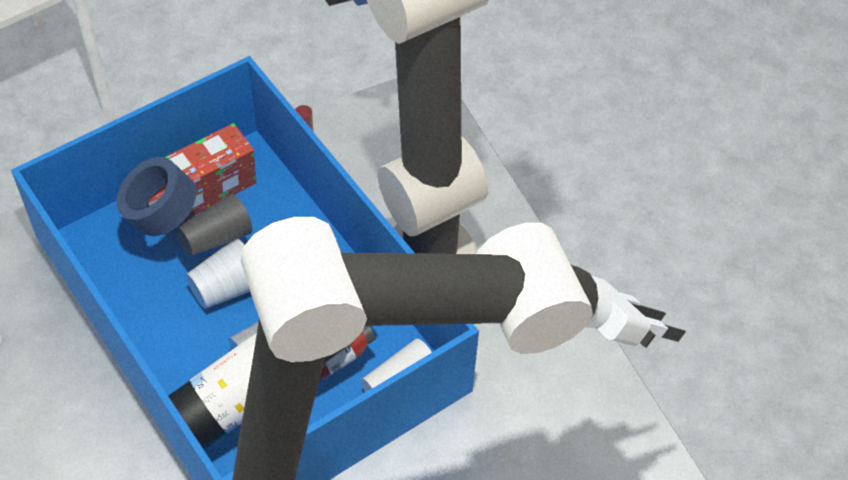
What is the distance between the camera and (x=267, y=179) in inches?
83.92

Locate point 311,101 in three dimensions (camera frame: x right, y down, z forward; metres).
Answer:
(-0.287, -0.354, 3.396)

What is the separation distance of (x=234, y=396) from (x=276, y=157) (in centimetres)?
52.5

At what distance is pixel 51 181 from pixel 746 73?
2084 millimetres

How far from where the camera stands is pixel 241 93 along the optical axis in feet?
6.883

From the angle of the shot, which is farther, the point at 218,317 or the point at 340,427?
the point at 218,317

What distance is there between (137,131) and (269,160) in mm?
233

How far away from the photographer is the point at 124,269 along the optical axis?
202.7cm

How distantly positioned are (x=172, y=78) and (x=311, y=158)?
1.524 m

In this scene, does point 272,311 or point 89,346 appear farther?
point 89,346

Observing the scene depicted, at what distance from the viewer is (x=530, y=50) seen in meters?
3.514

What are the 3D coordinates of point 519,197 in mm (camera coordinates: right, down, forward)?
(153, -68, 2126)

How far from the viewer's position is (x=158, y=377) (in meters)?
1.922

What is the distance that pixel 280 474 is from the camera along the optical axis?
1420mm

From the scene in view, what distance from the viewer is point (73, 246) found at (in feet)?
6.724

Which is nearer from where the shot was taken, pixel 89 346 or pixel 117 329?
pixel 117 329

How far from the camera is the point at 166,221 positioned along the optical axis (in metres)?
1.909

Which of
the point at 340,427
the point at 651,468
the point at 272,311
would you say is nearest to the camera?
the point at 272,311

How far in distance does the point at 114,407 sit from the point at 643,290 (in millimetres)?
1530

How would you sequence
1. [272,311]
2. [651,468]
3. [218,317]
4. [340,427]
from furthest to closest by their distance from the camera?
[218,317], [651,468], [340,427], [272,311]

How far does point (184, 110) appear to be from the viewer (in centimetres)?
204.5

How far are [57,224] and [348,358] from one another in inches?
21.07

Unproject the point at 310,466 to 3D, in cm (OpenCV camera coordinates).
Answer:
(-15.1, 30.1, 176.8)
